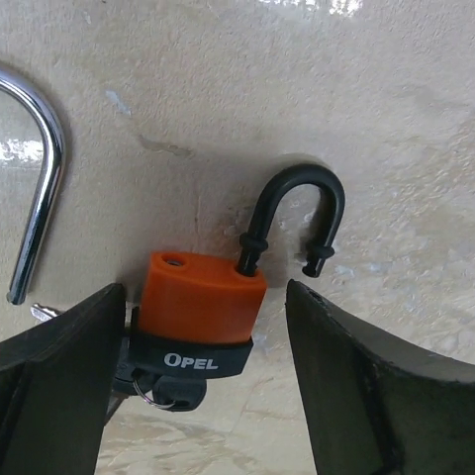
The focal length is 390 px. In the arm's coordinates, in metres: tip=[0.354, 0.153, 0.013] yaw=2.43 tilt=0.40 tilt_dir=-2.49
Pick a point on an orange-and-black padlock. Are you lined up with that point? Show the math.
Orange-and-black padlock: pixel (193, 322)
Spot straight below the gripper: (203, 290)
Error right in the image ≈ -0.005 m
Error up in the image ≈ -0.002 m
Image right, in the arm's axes = (cos(yaw), sin(yaw)) = (cos(2.43), sin(2.43)) = (-0.757, 0.653)
Image up, in the arm's axes = (-sin(yaw), cos(yaw)) = (-0.653, -0.757)
Move = error right × image right + error up × image up = -0.005 × (-0.757, 0.653) + (-0.002) × (-0.653, -0.757) = (0.005, -0.002) m
New position = tip + move = (0.354, 0.153) + (0.005, -0.002) = (0.359, 0.151) m
Length of the move = √(0.005² + (-0.002)²) = 0.005 m
Lined up (within 0.02 m)? 0.005 < 0.02, so yes
